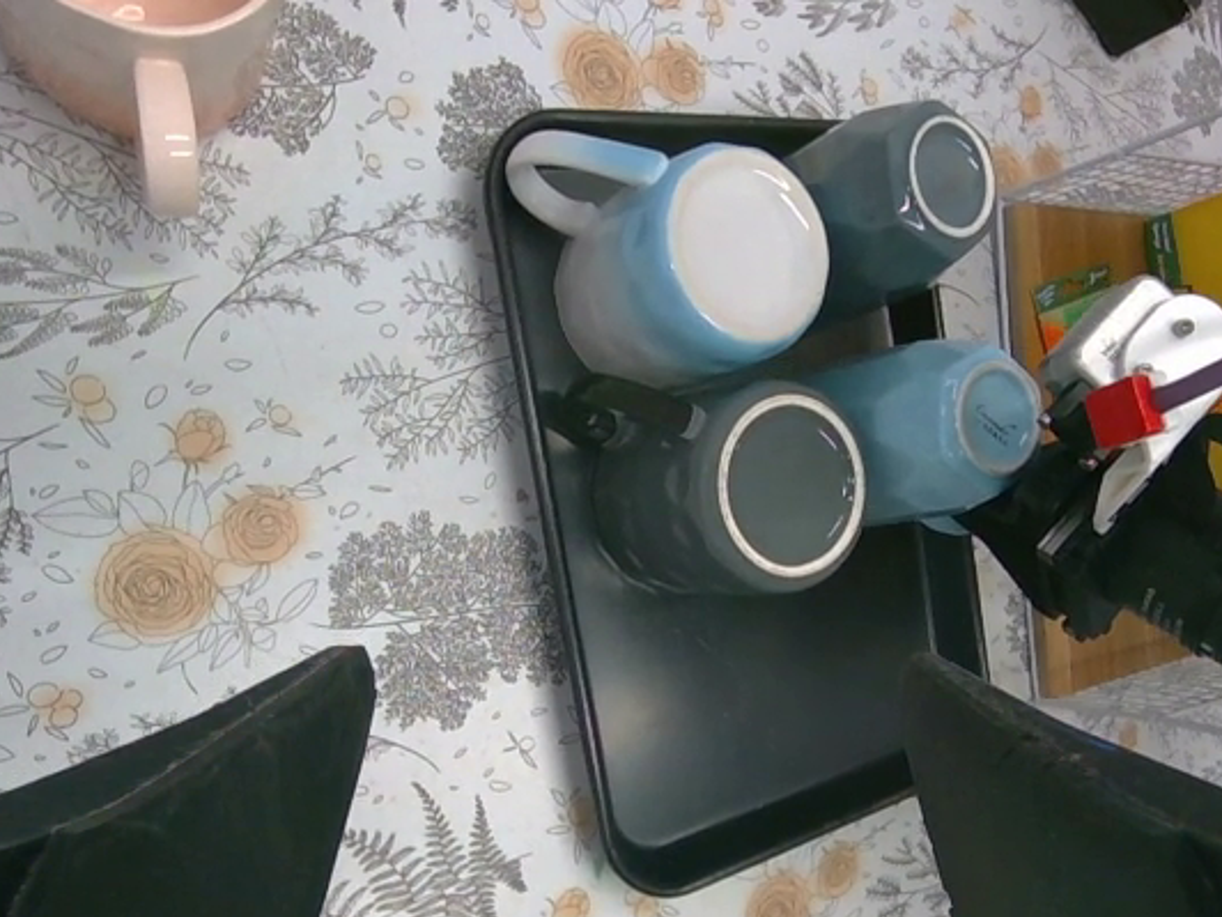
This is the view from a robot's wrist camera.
Measuring distance in pixels from the image's bottom edge, which of the pink mug located at 157,70 or the dark mug located at 729,492 is farther?
A. the pink mug
B. the dark mug
A. the pink mug
Plotting raw top-origin pixel (x, y) centers on a standard y-up chart, which point sits nearer the chart's top, the pale blue mug located at 692,276 or the pink mug located at 157,70?
A. the pale blue mug
B. the pink mug
A. the pale blue mug
Which way would you flick the pale blue mug located at 692,276, left or right from the camera's view, to shrink its gap to the pink mug located at 157,70?
A. left
B. right
A. left
If the wrist camera were rolled a full turn about its viewing axis before the shot, which side of the dark mug located at 729,492 would the pink mug located at 157,70 appear on, left or right?
A. right
B. left
B. left
